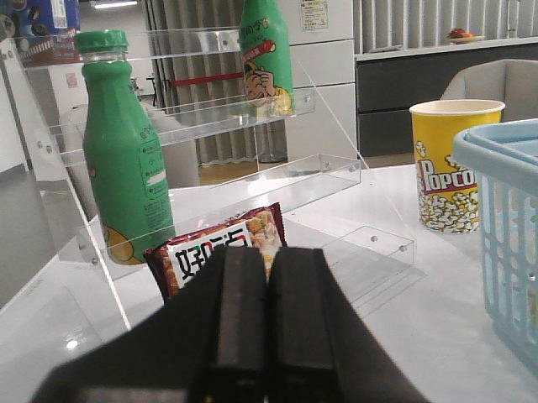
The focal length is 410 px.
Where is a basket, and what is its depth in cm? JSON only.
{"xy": [499, 151], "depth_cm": 31.0}
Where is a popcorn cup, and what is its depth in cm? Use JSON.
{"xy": [445, 184], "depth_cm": 57.1}
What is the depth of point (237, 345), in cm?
7.7
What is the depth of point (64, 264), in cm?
63.0
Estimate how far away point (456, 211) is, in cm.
58.0
